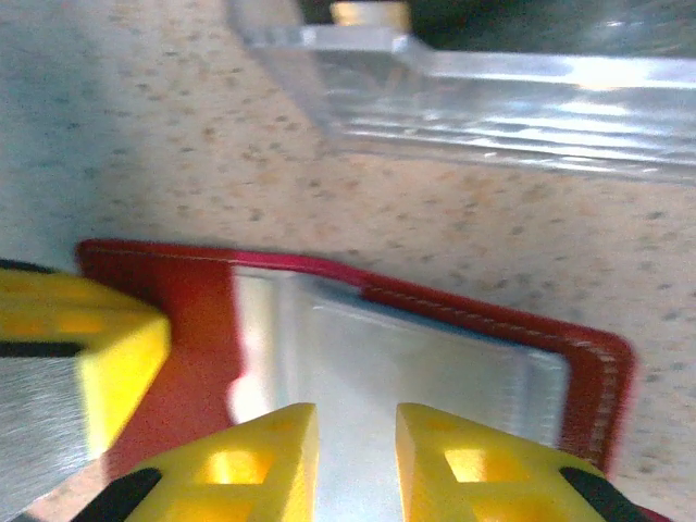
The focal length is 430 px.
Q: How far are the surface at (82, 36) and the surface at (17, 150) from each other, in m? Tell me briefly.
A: Around 0.047 m, point to point.
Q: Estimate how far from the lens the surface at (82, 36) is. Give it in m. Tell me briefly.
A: Roughly 0.118 m.
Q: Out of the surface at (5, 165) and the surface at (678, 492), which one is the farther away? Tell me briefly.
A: the surface at (5, 165)
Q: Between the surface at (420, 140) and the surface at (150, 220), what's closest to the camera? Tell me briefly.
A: Going with the surface at (420, 140).
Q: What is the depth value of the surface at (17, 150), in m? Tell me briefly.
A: 0.138 m.
